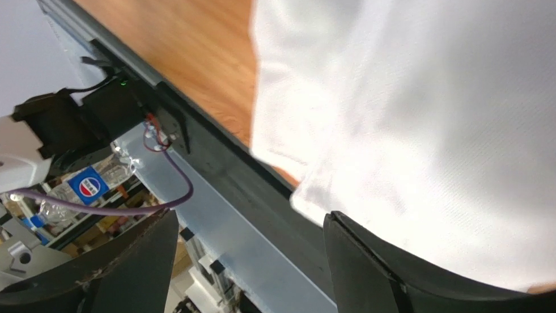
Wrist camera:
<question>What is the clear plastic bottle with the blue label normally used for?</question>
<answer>It is normally used for holding a drink.</answer>
<question>Guess how far point (x=447, y=251) is from the lens.</question>
<answer>205mm</answer>
<question>distance from camera to the point @ (x=232, y=166)?</question>
<answer>381mm</answer>
<question>Work out whether point (x=53, y=68) or the white t-shirt @ (x=445, y=94) is the more distant one.</question>
<answer>point (x=53, y=68)</answer>
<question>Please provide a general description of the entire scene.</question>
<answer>A white piece of fabric lies on a wooden surface with a dark edge, and the dark fingers of a gripper are visible at the bottom of the view. On the left, there is a white and black device with a purple cable. Beyond the edge of the surface, a cluttered area contains plastic bottles and other assorted items.</answer>
<question>whats closer to the camera point (x=255, y=281) or point (x=241, y=119)</question>
<answer>point (x=241, y=119)</answer>
